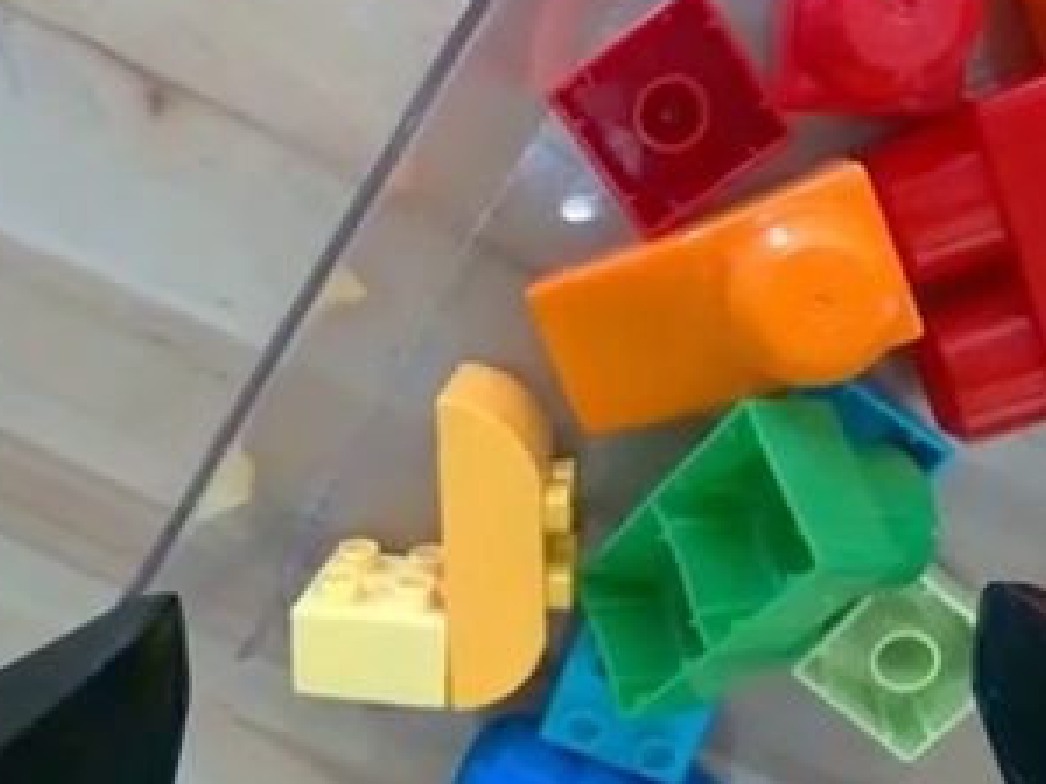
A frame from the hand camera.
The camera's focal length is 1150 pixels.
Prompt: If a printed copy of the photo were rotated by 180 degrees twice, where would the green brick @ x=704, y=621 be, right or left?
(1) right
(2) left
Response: 1

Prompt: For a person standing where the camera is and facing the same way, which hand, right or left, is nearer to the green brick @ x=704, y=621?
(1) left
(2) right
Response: 2

